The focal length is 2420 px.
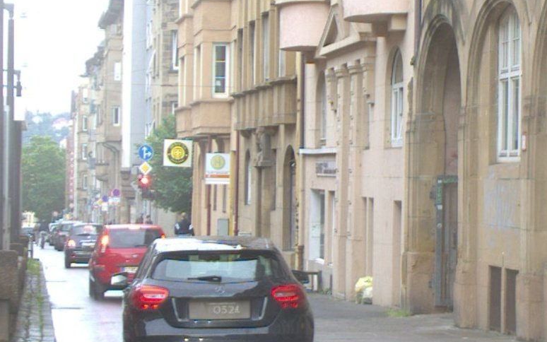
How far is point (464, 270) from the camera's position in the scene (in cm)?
3809

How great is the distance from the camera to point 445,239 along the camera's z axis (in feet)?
125

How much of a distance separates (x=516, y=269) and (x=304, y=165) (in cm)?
2745

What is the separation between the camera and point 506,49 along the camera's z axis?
3311 cm

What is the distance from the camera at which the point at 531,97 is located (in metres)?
32.1

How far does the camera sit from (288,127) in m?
61.6

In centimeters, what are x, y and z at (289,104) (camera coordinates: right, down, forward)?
(40, -164, 6085)

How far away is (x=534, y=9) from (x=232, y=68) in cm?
4629

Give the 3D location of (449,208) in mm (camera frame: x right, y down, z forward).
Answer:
(2763, 595, 38104)

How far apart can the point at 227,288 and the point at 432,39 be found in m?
19.0

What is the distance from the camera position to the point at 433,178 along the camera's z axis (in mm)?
38293

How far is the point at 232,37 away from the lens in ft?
251

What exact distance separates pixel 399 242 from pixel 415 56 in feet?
10.9

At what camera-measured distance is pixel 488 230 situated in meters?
33.7

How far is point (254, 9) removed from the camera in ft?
251

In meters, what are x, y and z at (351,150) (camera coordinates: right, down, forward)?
(1.60, -0.42, 49.60)

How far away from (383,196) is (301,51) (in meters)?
14.3

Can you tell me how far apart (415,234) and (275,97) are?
23.4m
